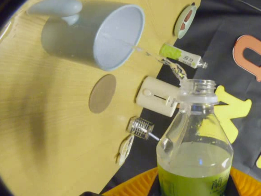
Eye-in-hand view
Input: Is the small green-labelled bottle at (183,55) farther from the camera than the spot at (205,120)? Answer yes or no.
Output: yes
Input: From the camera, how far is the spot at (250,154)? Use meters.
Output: It's roughly 0.674 meters from the lens.
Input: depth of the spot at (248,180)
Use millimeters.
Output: Close to 67 millimeters.
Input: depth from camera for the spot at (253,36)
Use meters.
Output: It's 0.601 meters away.
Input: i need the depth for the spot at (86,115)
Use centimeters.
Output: 37.1 centimeters, roughly.
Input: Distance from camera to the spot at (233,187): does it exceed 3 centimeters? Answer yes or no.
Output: yes
